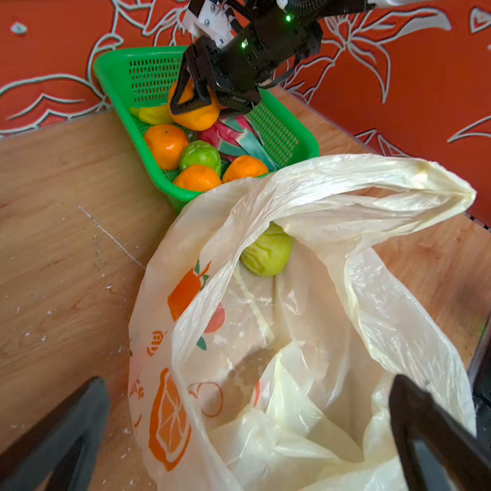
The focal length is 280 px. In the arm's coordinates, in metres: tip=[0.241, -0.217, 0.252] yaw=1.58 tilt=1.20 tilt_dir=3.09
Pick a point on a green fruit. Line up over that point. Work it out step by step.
Green fruit: at (267, 253)
Where the gripper would land: (216, 441)
Error right in the picture ≈ 0.059 m
Error up in the picture ≈ 0.193 m
Picture right, in the arm's axes = (cos(yaw), sin(yaw)) = (cos(1.58), sin(1.58)) = (-0.009, 1.000)
Picture up, in the arm's axes = (-sin(yaw), cos(yaw)) = (-1.000, -0.009)
Move = error right × picture right + error up × picture up = 0.059 × (-0.009, 1.000) + 0.193 × (-1.000, -0.009) = (-0.194, 0.057) m
New position = tip + move = (0.241, -0.217) + (-0.194, 0.057) = (0.047, -0.160) m
Length of the move = √((-0.194)² + 0.057²) = 0.202 m
Lined up already (within 0.02 m)? 0.202 ≥ 0.02, so no
